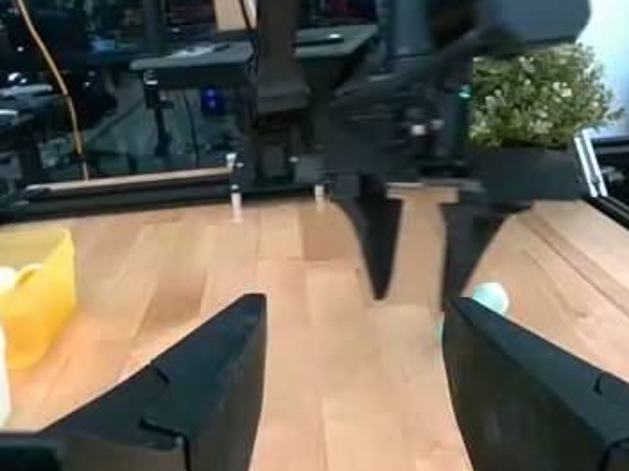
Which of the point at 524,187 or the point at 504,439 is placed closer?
the point at 504,439

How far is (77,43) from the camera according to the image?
319.2 cm

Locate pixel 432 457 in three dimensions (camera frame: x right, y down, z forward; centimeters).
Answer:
(6.8, 12.7, 33.6)

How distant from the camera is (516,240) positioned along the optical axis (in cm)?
61.1

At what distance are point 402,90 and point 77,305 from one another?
0.375m

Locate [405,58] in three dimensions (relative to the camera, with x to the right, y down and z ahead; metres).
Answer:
(0.054, -0.104, 0.339)

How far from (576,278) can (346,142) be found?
1.009ft

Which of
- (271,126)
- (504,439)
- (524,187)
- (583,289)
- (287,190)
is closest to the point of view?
(504,439)

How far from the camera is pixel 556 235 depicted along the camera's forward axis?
62.0 cm

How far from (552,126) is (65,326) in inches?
19.88

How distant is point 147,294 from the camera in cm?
55.4

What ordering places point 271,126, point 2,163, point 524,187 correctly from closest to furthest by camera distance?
point 524,187 → point 271,126 → point 2,163

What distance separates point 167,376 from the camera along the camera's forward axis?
0.071m

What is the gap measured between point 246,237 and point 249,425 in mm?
593

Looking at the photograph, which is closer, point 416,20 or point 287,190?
point 416,20

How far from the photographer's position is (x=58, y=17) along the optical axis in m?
3.144

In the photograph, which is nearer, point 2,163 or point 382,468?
point 382,468

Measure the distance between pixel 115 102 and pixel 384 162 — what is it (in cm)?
312.4

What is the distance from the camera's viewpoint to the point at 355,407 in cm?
38.1

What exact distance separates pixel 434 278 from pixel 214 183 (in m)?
0.397

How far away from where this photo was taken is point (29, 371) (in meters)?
0.445

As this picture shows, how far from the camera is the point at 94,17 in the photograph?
10.391ft

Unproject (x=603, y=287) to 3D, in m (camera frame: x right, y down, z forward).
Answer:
(0.251, 0.045, 0.507)
